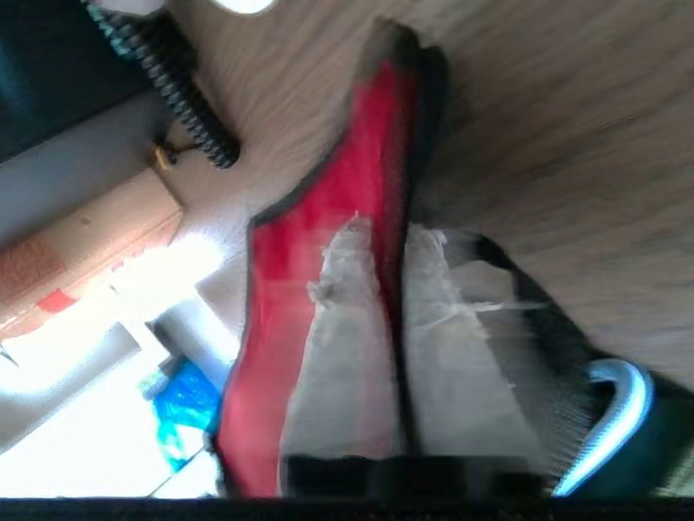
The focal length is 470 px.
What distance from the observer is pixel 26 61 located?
26.4 centimetres

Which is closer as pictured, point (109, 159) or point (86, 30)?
point (86, 30)

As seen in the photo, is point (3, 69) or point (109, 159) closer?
point (3, 69)

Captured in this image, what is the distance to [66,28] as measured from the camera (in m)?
0.275

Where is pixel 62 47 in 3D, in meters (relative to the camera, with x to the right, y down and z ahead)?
(-0.167, -0.125, 0.274)

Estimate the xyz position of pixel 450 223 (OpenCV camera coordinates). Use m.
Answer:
(0.048, -0.017, 0.216)

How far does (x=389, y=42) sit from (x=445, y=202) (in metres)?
0.071

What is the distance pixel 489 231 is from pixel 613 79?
0.080m

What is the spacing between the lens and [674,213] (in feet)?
0.463

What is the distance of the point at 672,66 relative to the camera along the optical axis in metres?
0.120

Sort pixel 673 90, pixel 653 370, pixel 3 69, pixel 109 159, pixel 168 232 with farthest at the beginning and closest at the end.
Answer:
pixel 168 232
pixel 109 159
pixel 3 69
pixel 653 370
pixel 673 90

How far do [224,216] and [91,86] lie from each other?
0.180 m

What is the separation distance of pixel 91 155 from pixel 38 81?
0.296 ft

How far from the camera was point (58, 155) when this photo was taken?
1.011ft

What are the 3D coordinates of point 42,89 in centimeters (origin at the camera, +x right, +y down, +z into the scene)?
(-17.6, -9.9, 26.9)

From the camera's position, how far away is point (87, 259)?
50.0cm

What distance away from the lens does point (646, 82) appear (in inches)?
4.98

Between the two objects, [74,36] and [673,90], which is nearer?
[673,90]

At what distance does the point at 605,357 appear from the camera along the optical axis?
0.634ft

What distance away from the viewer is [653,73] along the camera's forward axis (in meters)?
0.125

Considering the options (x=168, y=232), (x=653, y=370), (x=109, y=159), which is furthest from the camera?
(x=168, y=232)

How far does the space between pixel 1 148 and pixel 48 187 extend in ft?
0.356
